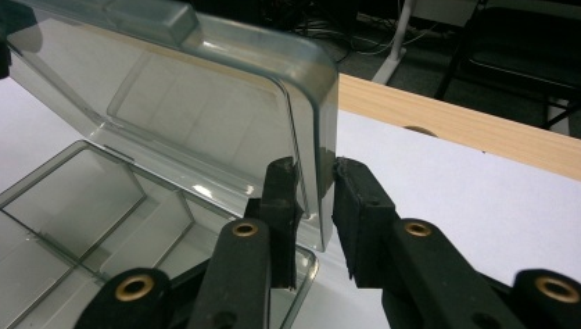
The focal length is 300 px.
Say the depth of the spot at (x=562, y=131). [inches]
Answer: It's about 50.0 in away.
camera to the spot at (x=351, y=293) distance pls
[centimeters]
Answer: That's 19.1 cm.
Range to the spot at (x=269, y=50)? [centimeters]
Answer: Around 6.8 cm.
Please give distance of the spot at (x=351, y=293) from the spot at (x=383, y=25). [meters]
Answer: roughly 1.969 m
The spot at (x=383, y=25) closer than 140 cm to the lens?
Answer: No
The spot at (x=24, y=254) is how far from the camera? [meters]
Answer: I'd estimate 0.167 m.
